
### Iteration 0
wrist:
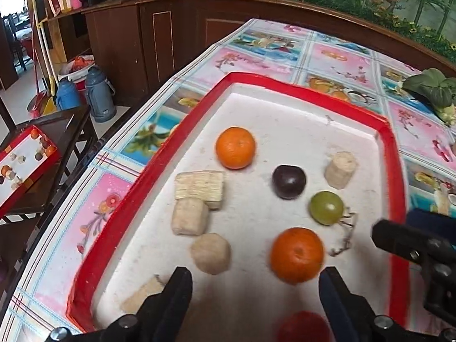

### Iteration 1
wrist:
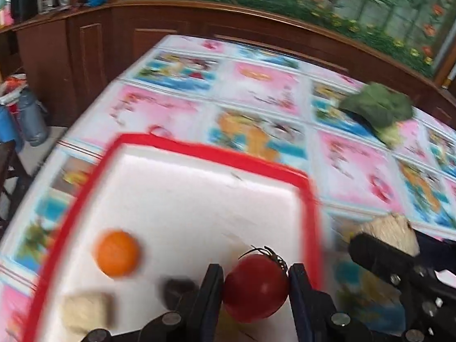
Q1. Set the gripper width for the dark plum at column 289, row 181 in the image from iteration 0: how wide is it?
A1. 27 mm.

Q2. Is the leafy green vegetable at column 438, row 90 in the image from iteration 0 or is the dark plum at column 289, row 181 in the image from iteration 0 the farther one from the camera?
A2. The leafy green vegetable.

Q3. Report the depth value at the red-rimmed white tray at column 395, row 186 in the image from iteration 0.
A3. 204 mm.

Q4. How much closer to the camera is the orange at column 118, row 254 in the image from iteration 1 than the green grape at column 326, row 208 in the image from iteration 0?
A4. 28 mm.

